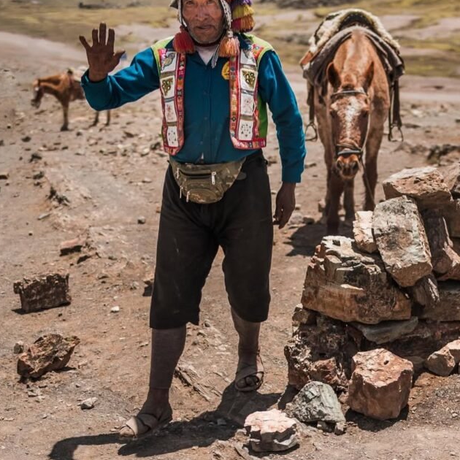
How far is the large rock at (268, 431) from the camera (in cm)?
502.7
